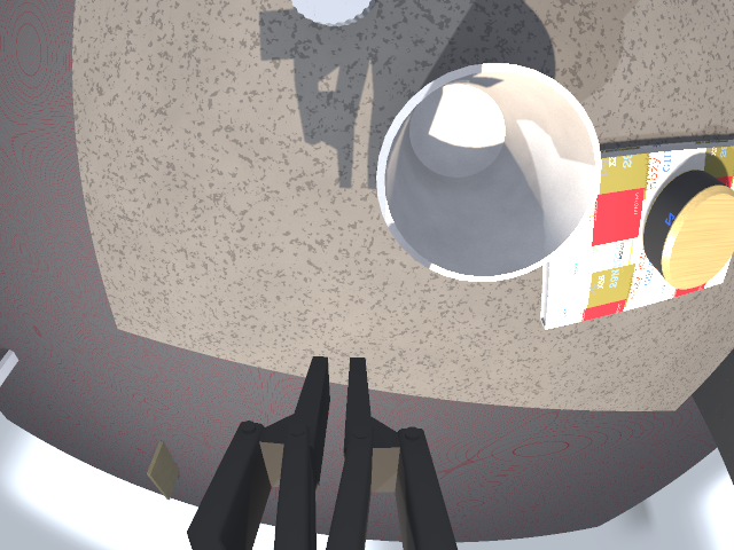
depth excess of the point at 723,423 over the book seen at 616,234	32.7 inches
depth excess of the point at 154,378 over the can seen at 690,229	62.5 inches
distance camera to the cup seen at 489,172	7.9 inches
the point at 462,182 observed depth	8.1 inches
farther item, the point at 296,24 vs the point at 256,102	the point at 256,102
front-most of the point at 431,125, the point at 452,323	the point at 431,125
true distance the can seen at 690,229 to the cup seen at 489,172	5.7 inches
